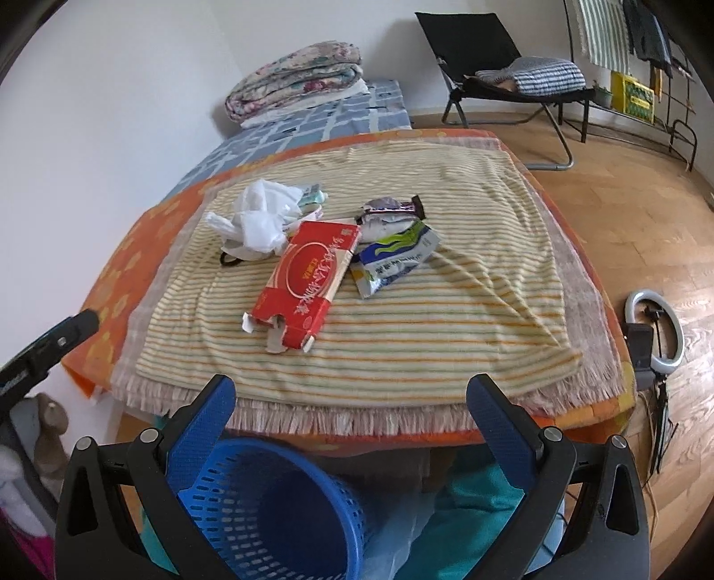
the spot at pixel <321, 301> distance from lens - 257 mm
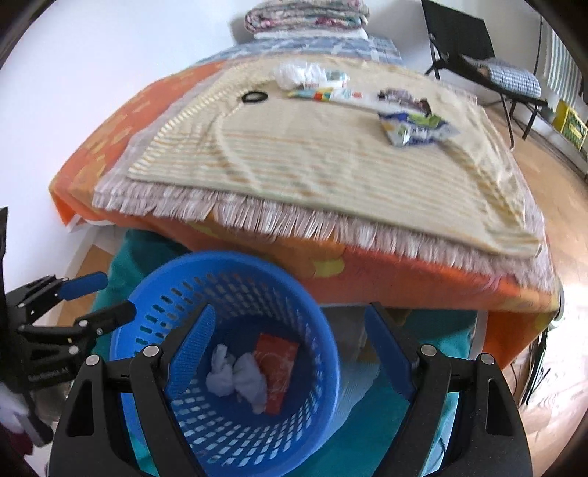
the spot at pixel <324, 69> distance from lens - 361 mm
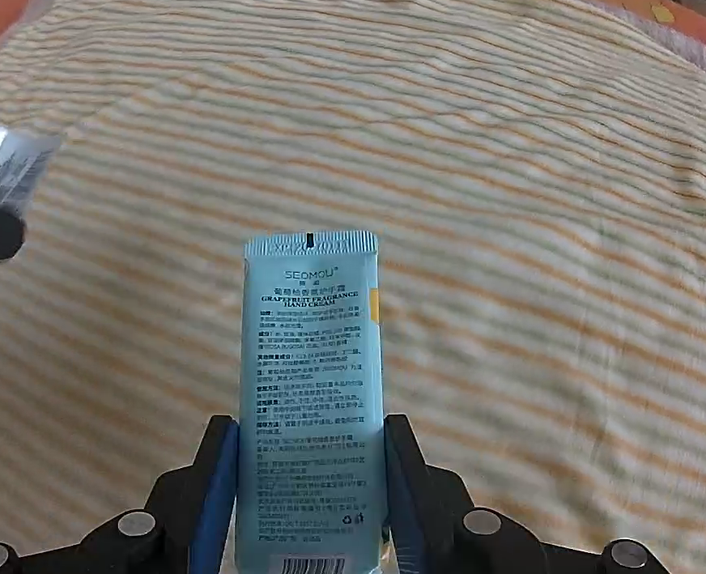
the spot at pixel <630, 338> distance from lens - 166 mm
